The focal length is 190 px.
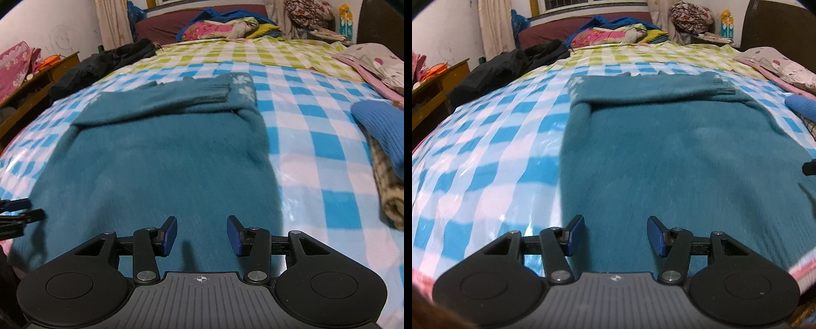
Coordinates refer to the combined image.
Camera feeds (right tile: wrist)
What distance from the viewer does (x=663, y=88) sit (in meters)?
0.312

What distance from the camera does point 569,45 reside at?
1.578 metres

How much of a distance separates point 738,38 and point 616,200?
6.462ft

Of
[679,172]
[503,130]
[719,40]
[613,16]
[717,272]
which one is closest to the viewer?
[717,272]

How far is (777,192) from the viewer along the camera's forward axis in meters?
0.170

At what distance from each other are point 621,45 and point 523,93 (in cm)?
89.5

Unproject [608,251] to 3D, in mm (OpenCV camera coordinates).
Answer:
(-6, 63, 150)

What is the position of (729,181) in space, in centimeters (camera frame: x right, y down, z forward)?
(12.9, 0.6, 18.7)

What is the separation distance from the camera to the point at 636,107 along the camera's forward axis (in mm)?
297

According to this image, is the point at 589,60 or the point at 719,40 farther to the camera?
the point at 719,40

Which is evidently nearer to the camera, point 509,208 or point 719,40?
point 509,208

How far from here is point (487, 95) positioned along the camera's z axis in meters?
0.583

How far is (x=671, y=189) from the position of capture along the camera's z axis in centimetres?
18.9

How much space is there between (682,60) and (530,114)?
66.7 centimetres

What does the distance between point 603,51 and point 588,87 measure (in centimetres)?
76.7

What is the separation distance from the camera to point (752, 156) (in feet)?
0.691

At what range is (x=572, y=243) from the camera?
0.102 m
